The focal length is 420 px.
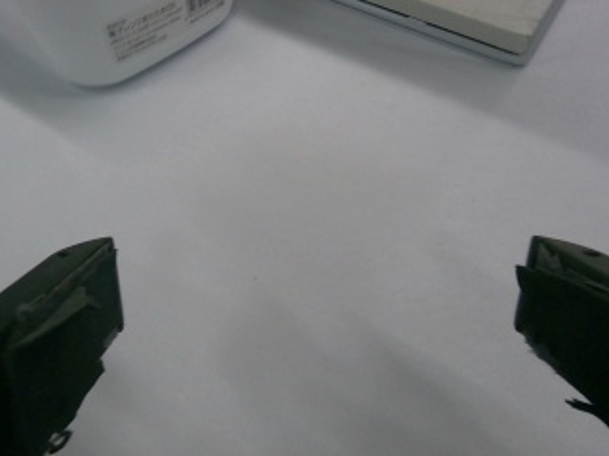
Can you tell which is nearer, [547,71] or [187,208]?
[187,208]

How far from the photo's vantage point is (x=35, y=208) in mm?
154

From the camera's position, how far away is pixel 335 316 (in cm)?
13.9

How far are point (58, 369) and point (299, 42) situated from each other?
202 millimetres

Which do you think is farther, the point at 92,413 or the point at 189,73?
the point at 189,73

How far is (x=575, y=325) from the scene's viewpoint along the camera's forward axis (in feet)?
0.255

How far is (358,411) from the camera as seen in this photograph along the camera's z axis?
12.3 cm

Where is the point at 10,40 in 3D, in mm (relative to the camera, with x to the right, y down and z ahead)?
(-152, -97, 204)

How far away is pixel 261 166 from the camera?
0.172 meters

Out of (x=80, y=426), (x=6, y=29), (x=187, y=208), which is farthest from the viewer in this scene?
(x=6, y=29)

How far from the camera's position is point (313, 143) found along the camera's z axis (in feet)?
0.593

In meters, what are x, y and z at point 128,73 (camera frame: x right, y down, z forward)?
(-0.084, -0.074, 0.193)

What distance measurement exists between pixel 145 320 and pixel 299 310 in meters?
0.051

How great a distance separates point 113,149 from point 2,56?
0.095m

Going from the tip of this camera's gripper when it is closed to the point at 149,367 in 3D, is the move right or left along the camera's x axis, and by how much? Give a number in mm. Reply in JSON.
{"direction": "left", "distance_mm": 51}

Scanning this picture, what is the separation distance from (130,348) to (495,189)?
0.490 ft

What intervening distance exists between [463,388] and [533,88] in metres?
0.155

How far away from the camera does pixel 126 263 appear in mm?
144

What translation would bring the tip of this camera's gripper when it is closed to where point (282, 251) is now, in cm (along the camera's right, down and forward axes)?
(-1.0, 0.2, 3.8)

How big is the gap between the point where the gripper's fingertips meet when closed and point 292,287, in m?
0.034

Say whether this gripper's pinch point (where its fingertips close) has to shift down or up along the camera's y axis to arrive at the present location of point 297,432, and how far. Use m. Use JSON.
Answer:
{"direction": "down", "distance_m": 0.052}

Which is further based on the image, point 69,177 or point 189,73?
point 189,73

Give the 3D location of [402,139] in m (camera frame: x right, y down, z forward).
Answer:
(0.043, -0.039, 0.184)

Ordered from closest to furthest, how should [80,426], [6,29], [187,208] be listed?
[80,426] < [187,208] < [6,29]

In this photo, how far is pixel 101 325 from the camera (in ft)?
0.253

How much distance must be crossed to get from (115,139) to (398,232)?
0.126 meters

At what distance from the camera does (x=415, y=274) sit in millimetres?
148
